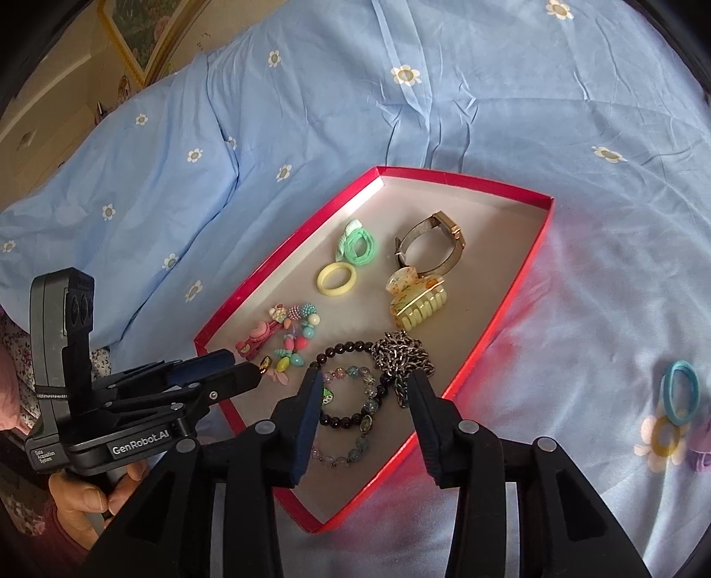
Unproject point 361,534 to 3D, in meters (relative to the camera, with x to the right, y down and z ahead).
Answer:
(0.000, 0.123, 0.108)

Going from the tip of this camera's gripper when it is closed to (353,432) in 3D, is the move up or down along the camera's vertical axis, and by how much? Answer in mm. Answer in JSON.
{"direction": "down", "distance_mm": 41}

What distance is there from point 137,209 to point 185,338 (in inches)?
19.66

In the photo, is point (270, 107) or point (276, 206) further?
point (270, 107)

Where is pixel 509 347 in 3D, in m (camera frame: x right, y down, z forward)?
(0.089, 0.026, 0.146)

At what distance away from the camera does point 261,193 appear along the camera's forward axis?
20.79 inches

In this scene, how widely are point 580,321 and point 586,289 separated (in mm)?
28

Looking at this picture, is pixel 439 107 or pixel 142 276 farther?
pixel 142 276

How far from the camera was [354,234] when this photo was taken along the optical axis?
0.827 ft

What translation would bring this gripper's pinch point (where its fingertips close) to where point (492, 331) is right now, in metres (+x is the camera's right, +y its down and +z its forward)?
(0.072, -0.022, 0.011)

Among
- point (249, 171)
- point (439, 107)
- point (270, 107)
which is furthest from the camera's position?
point (249, 171)

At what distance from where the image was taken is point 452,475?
0.208 ft

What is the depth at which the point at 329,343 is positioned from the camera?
202mm

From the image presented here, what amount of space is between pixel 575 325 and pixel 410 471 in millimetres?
131

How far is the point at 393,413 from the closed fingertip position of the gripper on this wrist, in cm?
3.9

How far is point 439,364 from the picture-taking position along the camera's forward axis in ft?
0.518

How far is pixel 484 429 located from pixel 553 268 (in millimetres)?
153

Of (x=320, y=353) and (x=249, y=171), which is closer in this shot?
(x=320, y=353)

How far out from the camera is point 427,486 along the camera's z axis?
11.4 cm

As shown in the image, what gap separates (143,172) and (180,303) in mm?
492

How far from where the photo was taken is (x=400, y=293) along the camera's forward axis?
17.9 cm

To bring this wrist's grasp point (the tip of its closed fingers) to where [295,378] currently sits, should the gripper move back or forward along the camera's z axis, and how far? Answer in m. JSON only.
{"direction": "forward", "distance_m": 0.064}

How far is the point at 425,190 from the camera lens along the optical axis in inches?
10.85

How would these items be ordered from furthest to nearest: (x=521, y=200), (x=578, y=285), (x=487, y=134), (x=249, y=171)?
(x=249, y=171), (x=487, y=134), (x=521, y=200), (x=578, y=285)

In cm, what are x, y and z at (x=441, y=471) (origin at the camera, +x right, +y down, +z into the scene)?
(2.3, 4.7, 6.4)

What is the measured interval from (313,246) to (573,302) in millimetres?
247

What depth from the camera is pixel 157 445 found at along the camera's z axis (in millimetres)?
86
